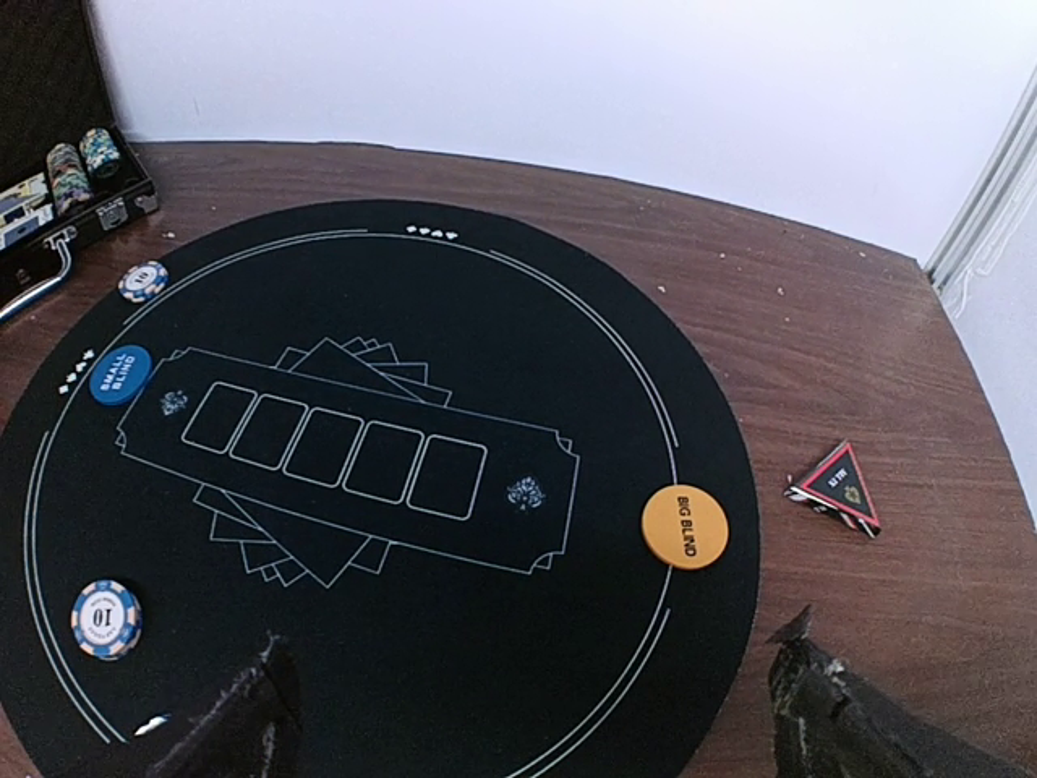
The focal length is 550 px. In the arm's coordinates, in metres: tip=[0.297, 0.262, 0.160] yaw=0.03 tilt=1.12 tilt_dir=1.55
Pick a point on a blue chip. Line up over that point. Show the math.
Blue chip: pixel (120, 373)
Where the gripper would land: (504, 733)
Gap right in the image ≈ -0.257 m
Gap up in the image ≈ 0.180 m
Image right, in the arm's axes = (cos(yaw), sin(yaw)) = (cos(0.03), sin(0.03)) = (1.000, 0.030)
Image up, in the arm's axes = (-sin(yaw), cos(yaw)) = (-0.030, 1.000)
Move = gap right · image right + gap up · image up = -0.257 · (1.000, 0.030) + 0.180 · (-0.030, 1.000) = (-0.262, 0.172) m
Target = tip + move = (0.297, 0.262) + (-0.262, 0.172) = (0.035, 0.434) m
Length of the move = √((-0.262)² + 0.172²) = 0.313 m
Lined up to begin with (within 0.02 m)? 0.313 ≥ 0.02, so no
